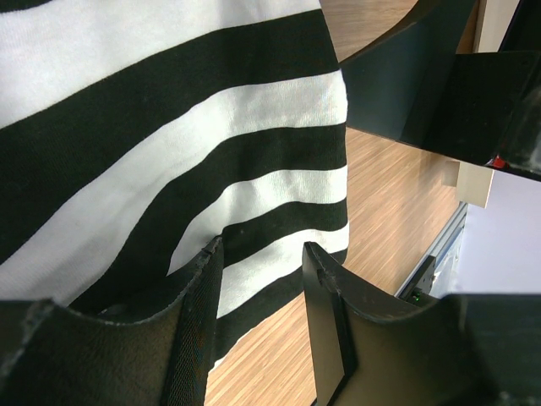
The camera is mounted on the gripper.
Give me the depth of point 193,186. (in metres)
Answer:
0.120 m, roughly.
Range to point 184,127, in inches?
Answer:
Roughly 4.3 in from the viewpoint.
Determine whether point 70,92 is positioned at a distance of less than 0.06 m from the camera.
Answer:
No.
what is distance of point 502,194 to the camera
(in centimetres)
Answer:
Estimated at 61.0 cm.
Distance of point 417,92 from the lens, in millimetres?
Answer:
Somewhere near 160 mm.
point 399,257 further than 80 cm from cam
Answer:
No.
